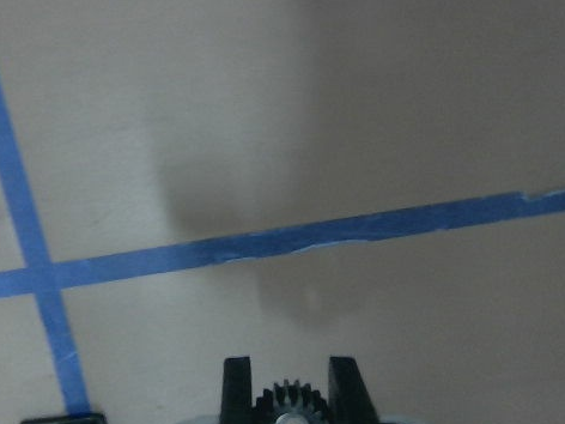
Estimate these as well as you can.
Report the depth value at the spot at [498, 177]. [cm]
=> 20.0 centimeters, roughly.
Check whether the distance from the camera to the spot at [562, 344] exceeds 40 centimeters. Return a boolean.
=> False
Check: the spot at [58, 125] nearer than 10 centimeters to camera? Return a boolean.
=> False
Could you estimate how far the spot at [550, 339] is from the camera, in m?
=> Depth: 0.217 meters.
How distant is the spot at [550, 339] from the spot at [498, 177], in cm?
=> That's roughly 6.7 centimeters.
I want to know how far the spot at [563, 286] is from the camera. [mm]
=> It's 212 millimeters away.
